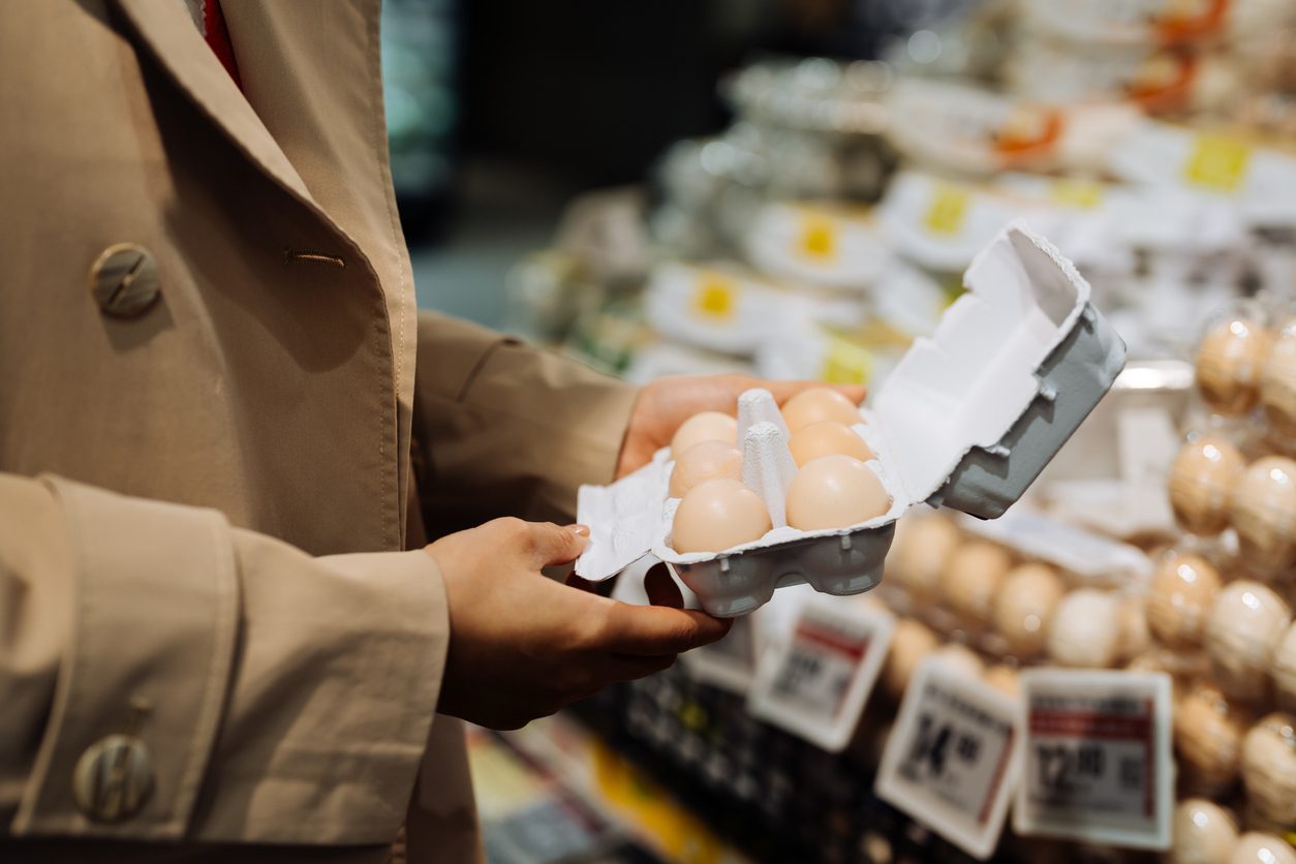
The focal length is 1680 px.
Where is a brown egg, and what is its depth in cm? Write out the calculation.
Position in the image: (1244, 638)
Edge pixels: (1236, 699), (1252, 582)
Apparent span = sqrt((1252 - 1236)**2 + (699 - 582)**2) = 118 px
Real span ~ 5.6 cm
Distance from the camera = focal length * real span / apparent span = 1680 * 5.6 / 118 = 79.7 cm
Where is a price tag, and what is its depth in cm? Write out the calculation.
Position in the image: (1097, 757)
Edge pixels: (1082, 670), (1111, 843)
Apparent span = sqrt((1111 - 1082)**2 + (843 - 670)**2) = 175 px
Real span ~ 9.0 cm
Distance from the camera = focal length * real span / apparent span = 1680 * 9.0 / 175 = 86.4 cm
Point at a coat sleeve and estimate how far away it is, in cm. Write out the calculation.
Position in the image: (506, 426)
Edge pixels: (417, 403), (616, 455)
Apparent span = sqrt((616 - 417)**2 + (455 - 403)**2) = 206 px
Real span ~ 10.5 cm
Distance from the camera = focal length * real span / apparent span = 1680 * 10.5 / 206 = 85.6 cm
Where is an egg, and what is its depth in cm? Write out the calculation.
Position in the image: (835, 494)
Edge pixels: (789, 500), (884, 487)
Apparent span = sqrt((884 - 789)**2 + (500 - 487)**2) = 96 px
Real span ~ 4.0 cm
Distance from the camera = focal length * real span / apparent span = 1680 * 4.0 / 96 = 70.0 cm
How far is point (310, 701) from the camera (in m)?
0.627
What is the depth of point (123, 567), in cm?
59.6
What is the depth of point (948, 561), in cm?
97.0
